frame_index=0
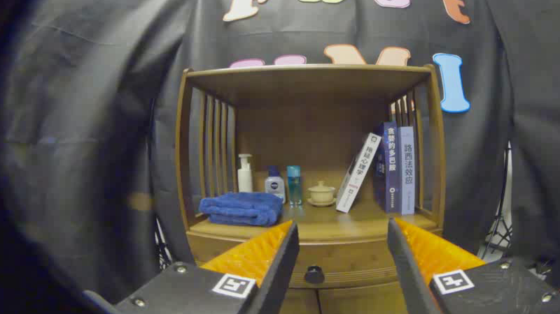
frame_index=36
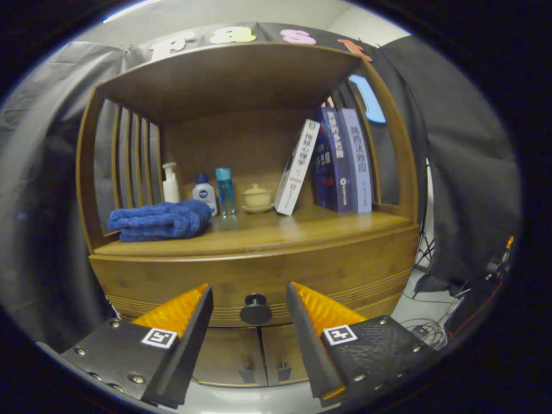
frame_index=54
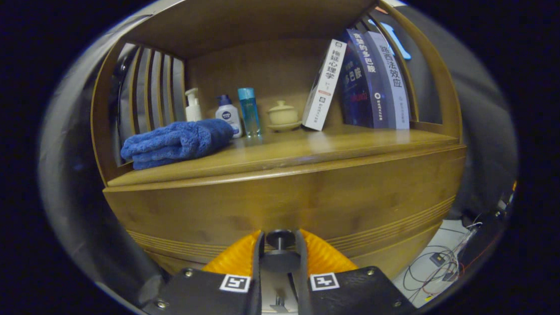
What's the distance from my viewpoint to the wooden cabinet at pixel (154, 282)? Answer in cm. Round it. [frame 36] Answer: 20 cm
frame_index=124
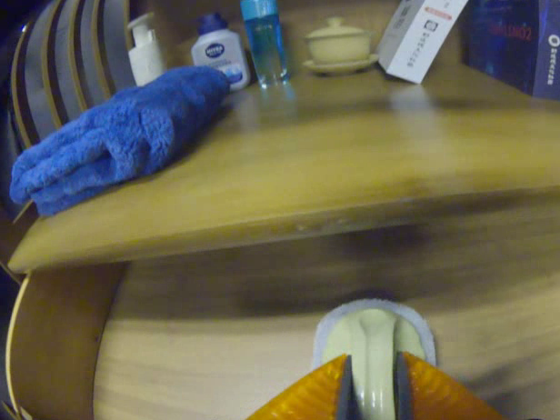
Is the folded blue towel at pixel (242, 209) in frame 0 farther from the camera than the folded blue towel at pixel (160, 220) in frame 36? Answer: yes
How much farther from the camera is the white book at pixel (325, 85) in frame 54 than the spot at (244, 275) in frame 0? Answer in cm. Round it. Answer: 19 cm
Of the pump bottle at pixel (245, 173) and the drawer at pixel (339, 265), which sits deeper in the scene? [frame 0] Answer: the pump bottle
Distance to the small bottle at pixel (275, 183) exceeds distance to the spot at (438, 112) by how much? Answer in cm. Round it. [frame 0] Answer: 35 cm
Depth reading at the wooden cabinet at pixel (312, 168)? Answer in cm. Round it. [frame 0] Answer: 76 cm
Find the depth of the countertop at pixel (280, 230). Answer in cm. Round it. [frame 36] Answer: 29 cm
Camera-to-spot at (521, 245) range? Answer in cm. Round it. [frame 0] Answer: 54 cm
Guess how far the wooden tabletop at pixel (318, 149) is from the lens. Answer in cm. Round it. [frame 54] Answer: 15 cm
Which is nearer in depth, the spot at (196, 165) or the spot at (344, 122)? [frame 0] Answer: the spot at (344, 122)
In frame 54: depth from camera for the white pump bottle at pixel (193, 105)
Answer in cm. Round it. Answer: 38 cm
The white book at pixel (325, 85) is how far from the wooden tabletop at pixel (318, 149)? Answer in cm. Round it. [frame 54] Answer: 20 cm
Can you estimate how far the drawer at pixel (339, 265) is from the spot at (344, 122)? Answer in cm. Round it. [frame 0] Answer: 52 cm
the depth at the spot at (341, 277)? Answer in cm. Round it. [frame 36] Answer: 23 cm
